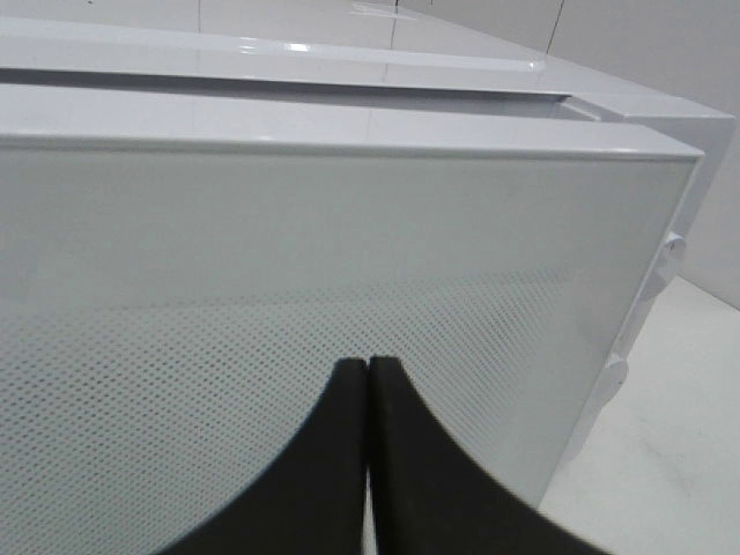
**please estimate depth for the spot at pixel column 578, row 508**
Maybe 35.6 cm.

**please estimate depth for the spot at pixel column 703, row 391**
Maybe 47.1 cm.

**please estimate depth for the spot at pixel column 349, row 431**
Maybe 8.7 cm.

**please estimate depth for the spot at pixel column 619, row 471**
Maybe 38.5 cm.

**please estimate depth for the spot at pixel column 320, row 380**
Maybe 16.5 cm.

**please estimate depth for the spot at pixel column 738, row 100**
Maybe 54.9 cm.

